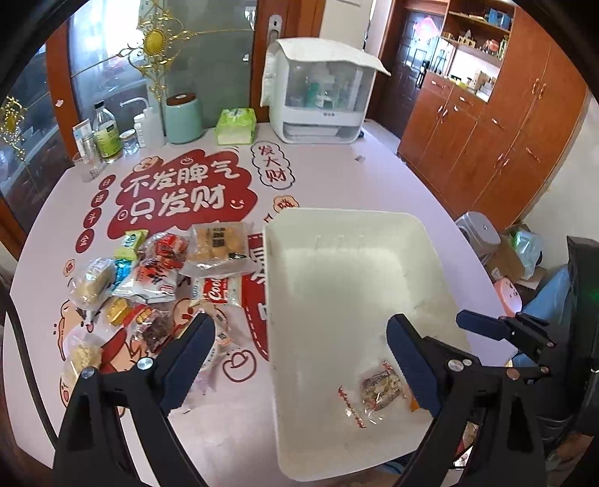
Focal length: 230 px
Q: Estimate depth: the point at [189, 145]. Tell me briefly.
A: The point at [189, 145] is at a depth of 538 mm.
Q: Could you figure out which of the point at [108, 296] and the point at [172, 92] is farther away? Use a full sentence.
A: When the point at [108, 296] and the point at [172, 92] are compared by camera distance, the farther is the point at [172, 92].
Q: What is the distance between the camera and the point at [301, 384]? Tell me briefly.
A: The point at [301, 384] sits 250 mm from the camera.
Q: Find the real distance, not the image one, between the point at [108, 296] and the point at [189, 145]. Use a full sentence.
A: The actual distance between the point at [108, 296] and the point at [189, 145] is close to 460 mm.
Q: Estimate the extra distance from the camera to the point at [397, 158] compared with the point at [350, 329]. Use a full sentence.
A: From the camera, the point at [397, 158] is more distant than the point at [350, 329] by 323 mm.
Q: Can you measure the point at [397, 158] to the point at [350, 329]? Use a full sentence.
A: The point at [350, 329] lies at a distance from the point at [397, 158] of about 566 mm.
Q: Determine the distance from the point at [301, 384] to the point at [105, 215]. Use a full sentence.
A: The point at [301, 384] and the point at [105, 215] sit about 500 mm from each other.
